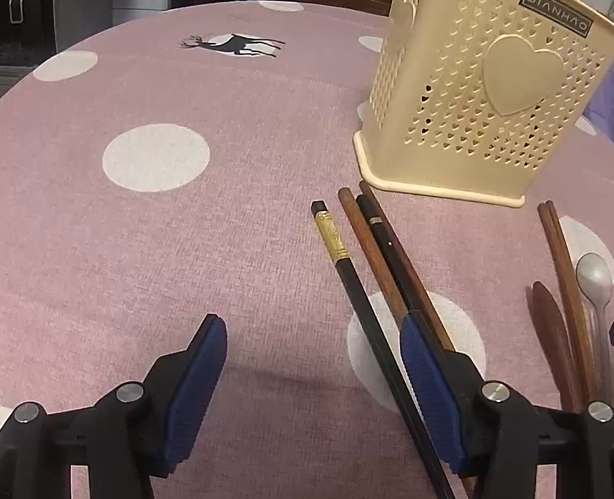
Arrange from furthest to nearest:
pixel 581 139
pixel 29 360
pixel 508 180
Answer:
pixel 581 139 > pixel 508 180 > pixel 29 360

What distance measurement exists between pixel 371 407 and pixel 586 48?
21.9 centimetres

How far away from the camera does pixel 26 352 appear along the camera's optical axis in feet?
0.411

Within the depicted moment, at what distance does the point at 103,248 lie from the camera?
167 millimetres

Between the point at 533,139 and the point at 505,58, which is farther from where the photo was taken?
the point at 533,139

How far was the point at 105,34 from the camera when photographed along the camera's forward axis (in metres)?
0.334

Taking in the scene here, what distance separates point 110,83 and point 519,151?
12.63 inches

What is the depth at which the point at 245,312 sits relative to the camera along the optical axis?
16.2cm

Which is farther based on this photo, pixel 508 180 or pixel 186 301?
pixel 508 180

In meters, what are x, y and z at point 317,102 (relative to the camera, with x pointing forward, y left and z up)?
(0.290, -0.008, 0.119)

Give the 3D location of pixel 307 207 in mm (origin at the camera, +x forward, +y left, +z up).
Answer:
(210, 0, 24)

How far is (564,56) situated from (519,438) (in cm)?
19.7

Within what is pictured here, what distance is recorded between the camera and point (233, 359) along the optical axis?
5.81 inches

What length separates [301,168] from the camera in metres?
0.232

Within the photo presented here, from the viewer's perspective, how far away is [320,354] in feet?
0.511

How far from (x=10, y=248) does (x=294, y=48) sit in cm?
33.3

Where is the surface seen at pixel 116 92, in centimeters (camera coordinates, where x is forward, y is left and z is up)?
(25.8, 15.5, 12.4)

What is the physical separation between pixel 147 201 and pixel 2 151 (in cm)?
13.6

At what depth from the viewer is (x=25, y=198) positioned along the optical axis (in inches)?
6.91

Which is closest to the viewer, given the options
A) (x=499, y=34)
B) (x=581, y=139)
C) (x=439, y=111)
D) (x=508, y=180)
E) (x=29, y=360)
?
(x=29, y=360)

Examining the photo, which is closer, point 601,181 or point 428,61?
point 428,61

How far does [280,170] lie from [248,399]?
139 mm

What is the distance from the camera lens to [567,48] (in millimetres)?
148
